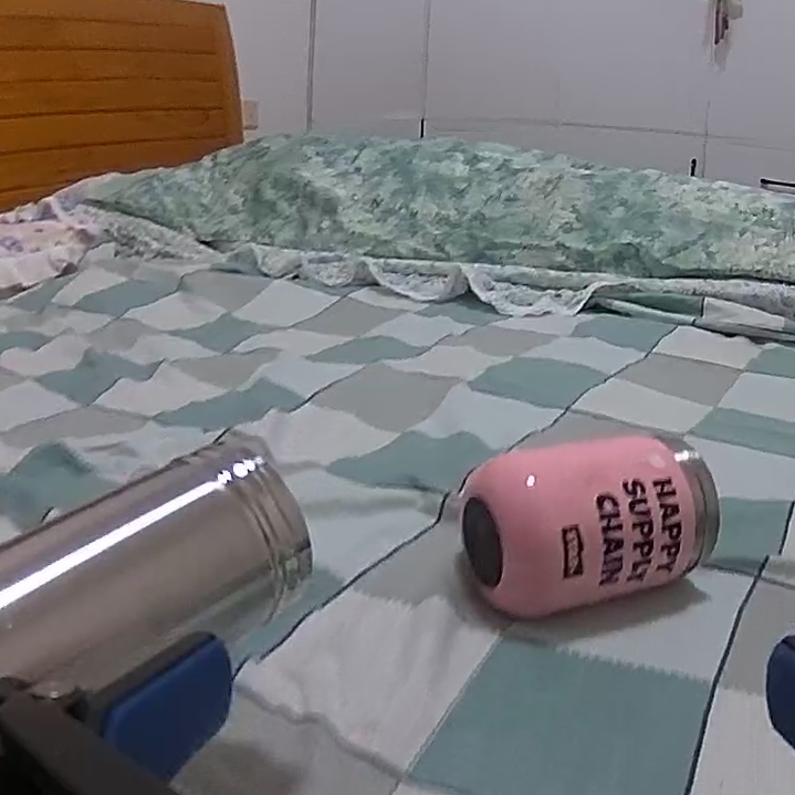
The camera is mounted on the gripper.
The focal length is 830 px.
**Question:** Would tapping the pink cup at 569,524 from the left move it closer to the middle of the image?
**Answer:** no

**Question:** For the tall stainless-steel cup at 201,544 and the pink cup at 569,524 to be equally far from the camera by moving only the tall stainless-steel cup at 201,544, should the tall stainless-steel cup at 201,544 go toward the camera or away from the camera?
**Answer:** away from the camera

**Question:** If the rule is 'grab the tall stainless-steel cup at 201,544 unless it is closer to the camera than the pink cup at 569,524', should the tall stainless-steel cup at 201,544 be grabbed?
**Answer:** no

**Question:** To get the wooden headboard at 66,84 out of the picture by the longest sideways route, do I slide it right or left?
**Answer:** right

